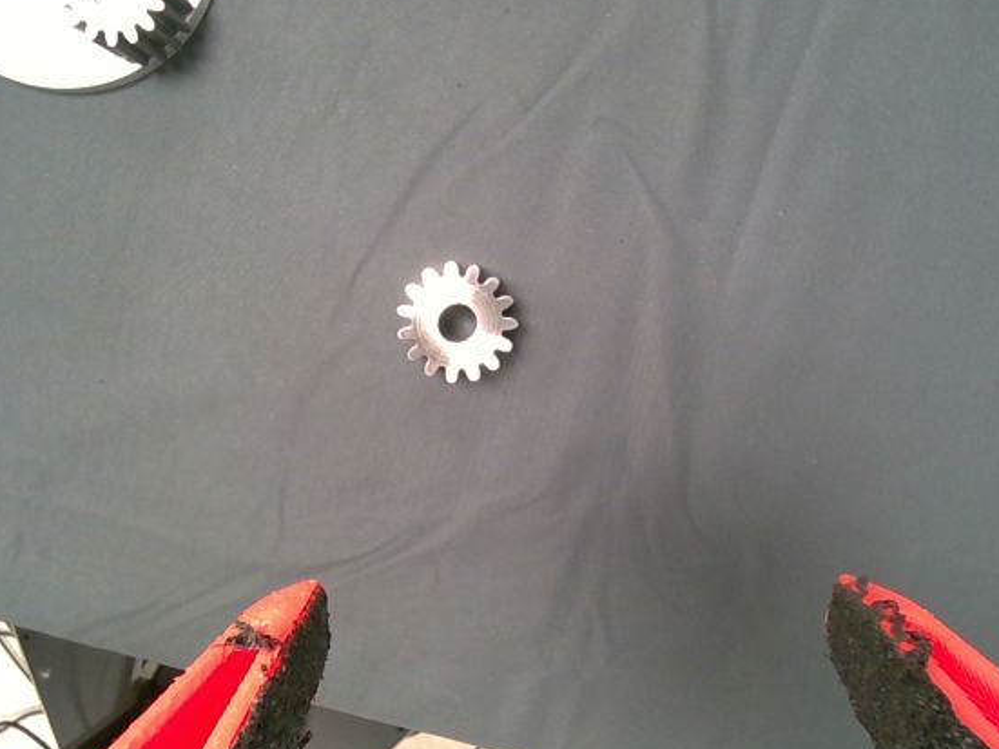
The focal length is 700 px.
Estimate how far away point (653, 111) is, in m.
0.312
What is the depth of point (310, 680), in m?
0.084
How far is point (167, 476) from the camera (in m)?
0.329
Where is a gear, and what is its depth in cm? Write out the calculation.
Position in the image: (446, 291)
Endpoints: (457, 265), (457, 378)
Apparent span = 378 - 265 = 113 px
True span: about 4.7 cm
Distance = focal length * true span / apparent span = 700 * 4.7 / 113 = 29.1 cm
